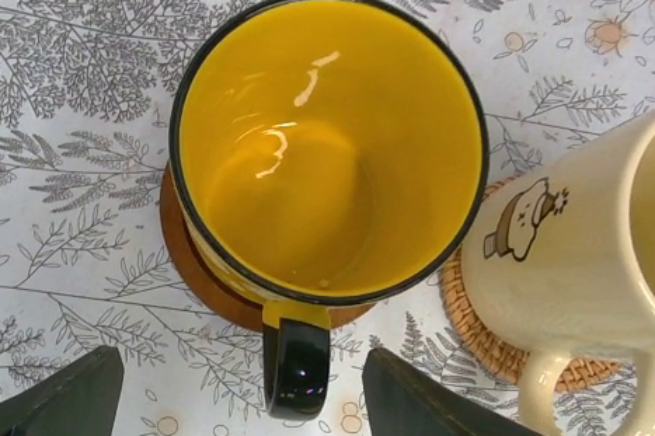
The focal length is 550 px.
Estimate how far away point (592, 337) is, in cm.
17.5
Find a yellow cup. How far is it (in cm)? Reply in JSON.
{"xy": [330, 138], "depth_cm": 21.6}
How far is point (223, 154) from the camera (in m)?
0.212
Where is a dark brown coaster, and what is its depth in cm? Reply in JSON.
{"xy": [215, 295], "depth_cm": 22.2}
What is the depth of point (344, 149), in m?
0.218
